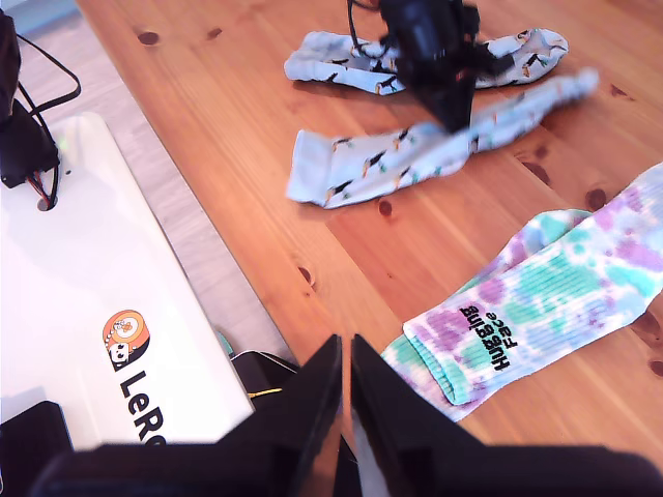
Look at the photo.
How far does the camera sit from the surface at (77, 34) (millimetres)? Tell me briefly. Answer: From the viewpoint of this photo, the surface at (77, 34) is 1819 millimetres away.
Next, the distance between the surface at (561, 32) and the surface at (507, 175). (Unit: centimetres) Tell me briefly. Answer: The real-world distance between the surface at (561, 32) and the surface at (507, 175) is approximately 21 centimetres.
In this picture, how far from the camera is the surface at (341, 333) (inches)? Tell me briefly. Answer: The estimated depth of the surface at (341, 333) from the camera is 15 inches.
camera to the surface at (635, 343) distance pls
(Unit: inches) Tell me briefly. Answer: The distance between the lens and the surface at (635, 343) is 14 inches.
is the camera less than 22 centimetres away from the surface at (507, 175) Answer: No
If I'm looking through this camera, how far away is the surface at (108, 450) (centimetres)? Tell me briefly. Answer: The surface at (108, 450) is at a depth of 6 centimetres.
